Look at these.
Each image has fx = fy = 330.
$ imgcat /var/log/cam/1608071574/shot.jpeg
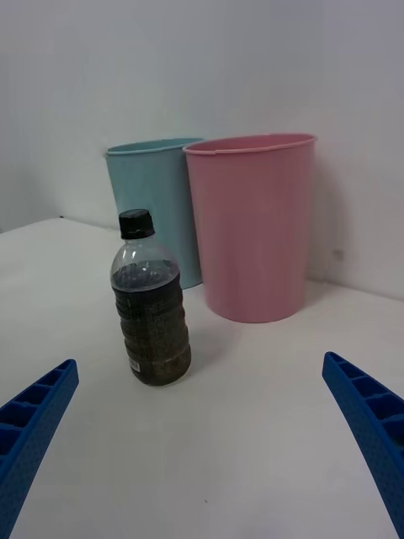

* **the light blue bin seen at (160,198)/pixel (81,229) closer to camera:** The light blue bin seen at (160,198)
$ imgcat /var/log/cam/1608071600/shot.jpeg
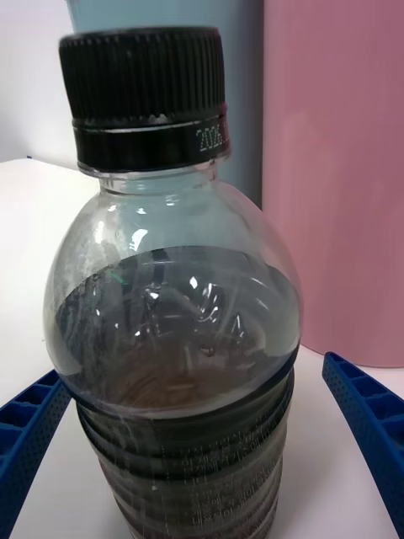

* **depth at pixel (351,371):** 133 millimetres
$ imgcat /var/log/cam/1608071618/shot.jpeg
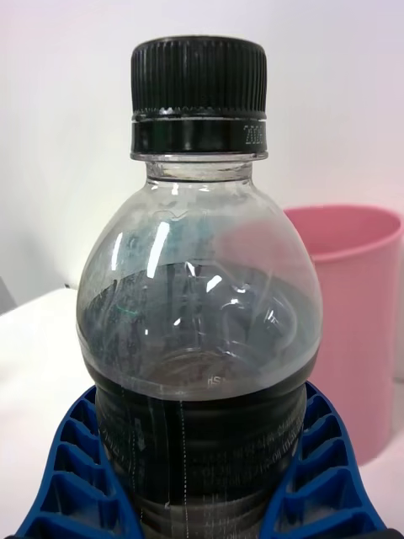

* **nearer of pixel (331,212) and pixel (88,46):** Pixel (331,212)
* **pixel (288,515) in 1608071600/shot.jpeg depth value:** 150 millimetres
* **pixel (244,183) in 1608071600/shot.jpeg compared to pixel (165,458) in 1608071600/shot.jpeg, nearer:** Pixel (165,458) in 1608071600/shot.jpeg
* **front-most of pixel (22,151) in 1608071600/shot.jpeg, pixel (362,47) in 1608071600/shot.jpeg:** Pixel (362,47) in 1608071600/shot.jpeg
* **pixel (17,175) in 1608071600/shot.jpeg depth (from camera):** 653 millimetres
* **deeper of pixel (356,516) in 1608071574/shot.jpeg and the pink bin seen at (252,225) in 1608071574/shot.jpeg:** The pink bin seen at (252,225) in 1608071574/shot.jpeg
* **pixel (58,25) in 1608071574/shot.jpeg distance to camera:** 685 millimetres
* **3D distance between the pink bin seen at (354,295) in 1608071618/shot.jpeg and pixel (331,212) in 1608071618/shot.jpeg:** 138 millimetres
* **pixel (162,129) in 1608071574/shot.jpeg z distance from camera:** 615 millimetres
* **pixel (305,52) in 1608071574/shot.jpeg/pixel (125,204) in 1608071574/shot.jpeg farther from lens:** Pixel (125,204) in 1608071574/shot.jpeg
